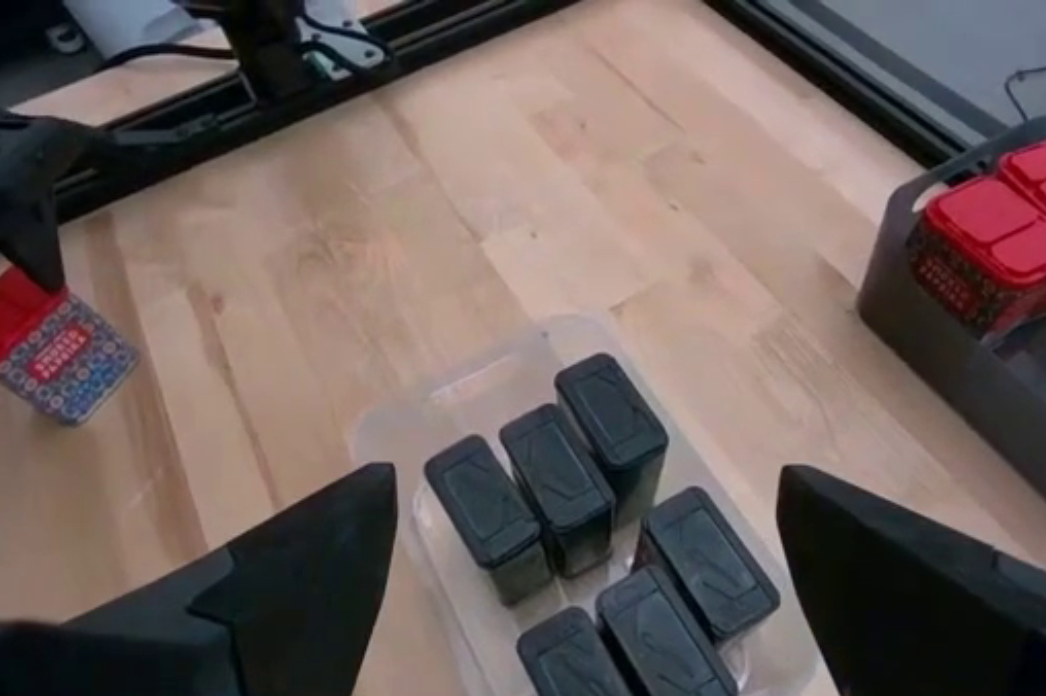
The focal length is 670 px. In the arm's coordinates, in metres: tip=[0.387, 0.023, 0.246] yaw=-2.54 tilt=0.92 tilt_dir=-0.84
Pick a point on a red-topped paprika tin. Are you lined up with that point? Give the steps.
Red-topped paprika tin: pixel (29, 336)
Where the gripper would land, going straight down: (631, 649)
Error right in the picture: about -0.330 m
Error up in the picture: about 0.173 m
Picture right, in the arm's axes = (cos(yaw), sin(yaw)) = (cos(-2.54), sin(-2.54)) = (-0.824, -0.566)
Picture up, in the arm's axes = (-sin(yaw), cos(yaw)) = (0.566, -0.824)
Move = error right * picture right + error up * picture up = -0.330 * (-0.824, -0.566) + 0.173 * (0.566, -0.824) = (0.370, 0.044) m
Target = tip + move = (0.387, 0.023) + (0.370, 0.044) = (0.757, 0.067) m
Length of the move = sqrt(0.370^2 + 0.044^2) = 0.373 m
Lined up (within 0.02 m)? 0.373 >= 0.02, so no
